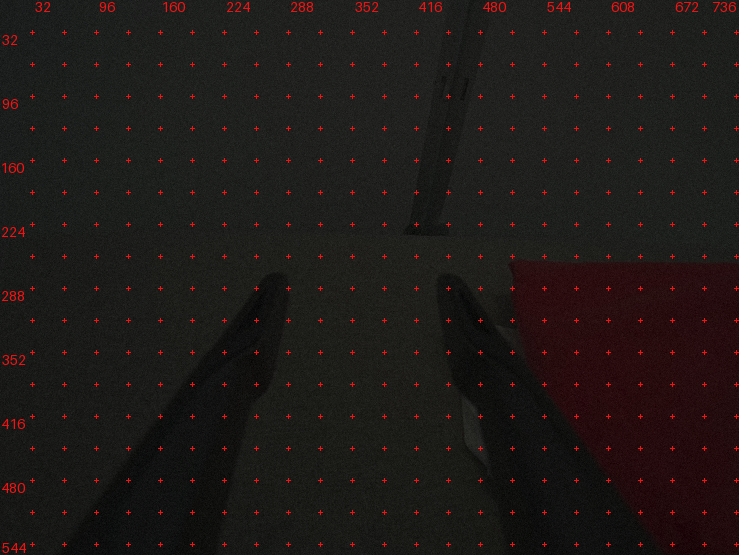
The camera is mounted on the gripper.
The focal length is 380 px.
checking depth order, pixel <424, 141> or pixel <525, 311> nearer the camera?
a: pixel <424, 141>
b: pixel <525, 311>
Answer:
b
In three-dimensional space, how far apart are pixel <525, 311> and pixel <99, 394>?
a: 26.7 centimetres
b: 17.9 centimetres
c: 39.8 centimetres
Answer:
a
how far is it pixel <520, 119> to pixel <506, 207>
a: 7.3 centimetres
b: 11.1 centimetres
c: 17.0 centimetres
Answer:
c
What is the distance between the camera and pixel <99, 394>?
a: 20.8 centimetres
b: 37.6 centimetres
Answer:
a
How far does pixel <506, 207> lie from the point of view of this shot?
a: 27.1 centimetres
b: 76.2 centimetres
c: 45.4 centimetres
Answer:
b
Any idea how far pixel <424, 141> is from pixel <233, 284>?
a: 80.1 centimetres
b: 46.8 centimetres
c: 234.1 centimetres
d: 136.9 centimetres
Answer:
b
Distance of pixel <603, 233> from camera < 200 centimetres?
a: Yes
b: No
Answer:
a
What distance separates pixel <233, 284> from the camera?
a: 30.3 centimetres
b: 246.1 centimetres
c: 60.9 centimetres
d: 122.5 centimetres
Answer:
a
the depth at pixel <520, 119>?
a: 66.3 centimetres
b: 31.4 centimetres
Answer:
a
